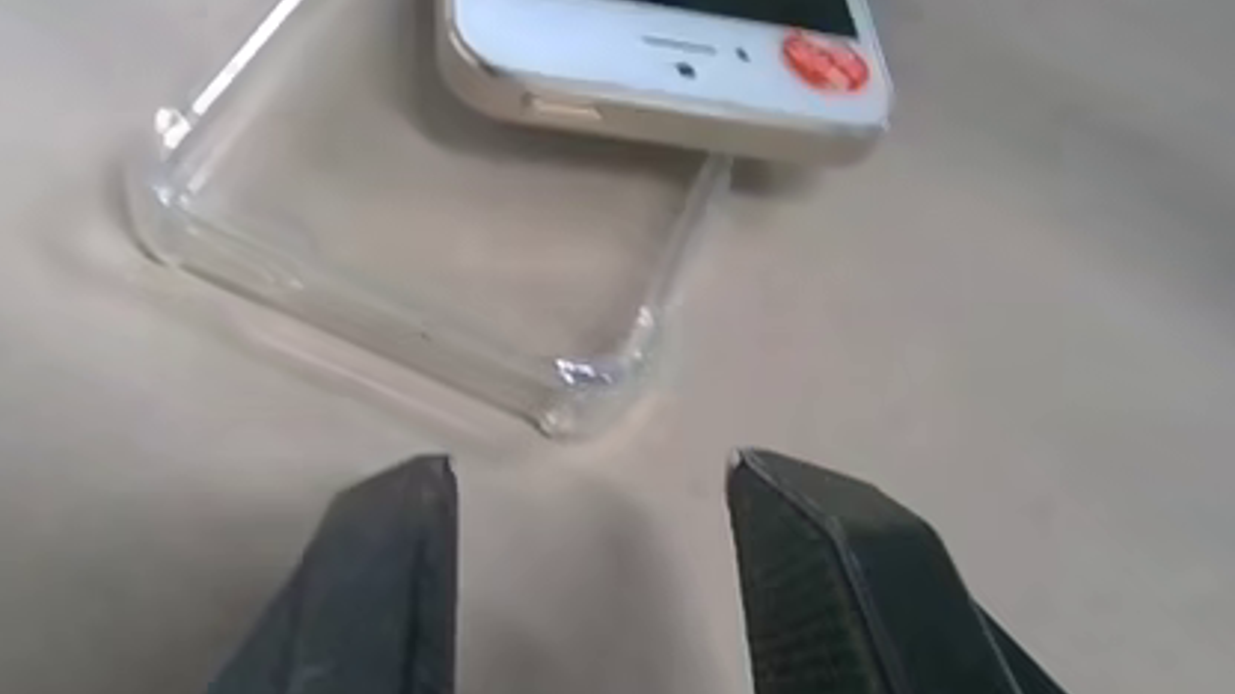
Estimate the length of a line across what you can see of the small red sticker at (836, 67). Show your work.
Real span ≈ 1.0 cm
Edges: (784, 50), (869, 78)
Span in the image = sqrt((869 - 784)^2 + (78 - 50)^2) = 89 px
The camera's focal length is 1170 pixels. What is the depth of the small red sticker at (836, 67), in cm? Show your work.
Depth = focal length * real span / span in the image = 1170 * 1.0 / 89 = 13.1 cm
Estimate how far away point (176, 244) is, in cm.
11.8
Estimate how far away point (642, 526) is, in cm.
11.1
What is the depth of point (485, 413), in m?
0.116
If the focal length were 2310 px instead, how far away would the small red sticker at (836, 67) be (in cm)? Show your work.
Depth = focal length * real span / span in the image = 2310 * 1.0 / 89 = 26.0 cm
